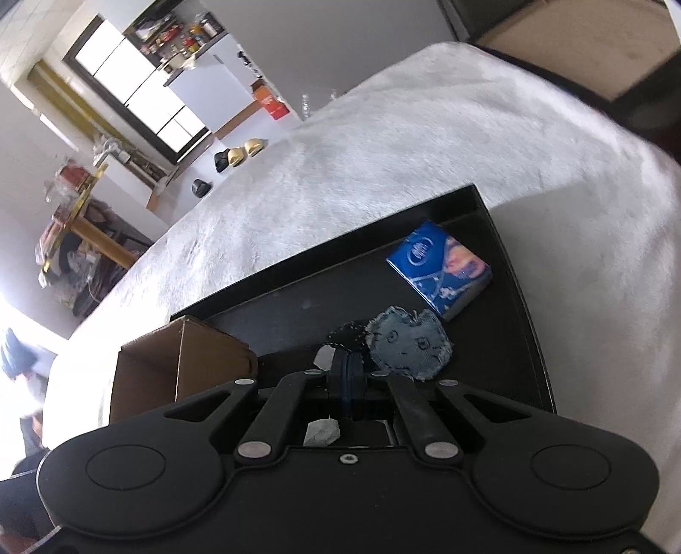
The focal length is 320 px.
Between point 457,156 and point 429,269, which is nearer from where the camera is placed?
point 429,269

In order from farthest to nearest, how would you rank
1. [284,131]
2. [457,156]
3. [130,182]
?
[130,182]
[284,131]
[457,156]

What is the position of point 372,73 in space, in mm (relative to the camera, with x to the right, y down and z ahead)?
(136, -911, 1211)

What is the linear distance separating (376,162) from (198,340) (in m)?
0.28

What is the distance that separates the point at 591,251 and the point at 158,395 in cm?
43.2

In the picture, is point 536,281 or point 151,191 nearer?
point 536,281

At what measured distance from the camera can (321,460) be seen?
0.191ft

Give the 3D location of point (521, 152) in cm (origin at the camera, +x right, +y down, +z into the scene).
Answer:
(17.1, -11.9, 25.1)

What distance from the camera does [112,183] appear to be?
1.43 meters

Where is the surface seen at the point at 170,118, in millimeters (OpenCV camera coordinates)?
(-1619, -1502, 2432)

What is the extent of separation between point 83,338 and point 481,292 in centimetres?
107.6

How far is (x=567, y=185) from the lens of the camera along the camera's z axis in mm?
207

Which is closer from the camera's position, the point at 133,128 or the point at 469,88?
the point at 469,88

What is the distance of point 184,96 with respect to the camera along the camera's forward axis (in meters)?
1.97

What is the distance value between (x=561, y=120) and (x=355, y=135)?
0.903 feet

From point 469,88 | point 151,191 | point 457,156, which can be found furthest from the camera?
point 151,191

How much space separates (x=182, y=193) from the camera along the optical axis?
7.090ft

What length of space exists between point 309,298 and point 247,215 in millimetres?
238

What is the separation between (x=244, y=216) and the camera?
47.8cm

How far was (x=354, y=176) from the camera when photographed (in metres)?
0.37

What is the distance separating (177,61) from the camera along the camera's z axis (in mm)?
1771

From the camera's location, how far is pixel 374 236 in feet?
0.88

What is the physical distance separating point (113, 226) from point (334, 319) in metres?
1.59
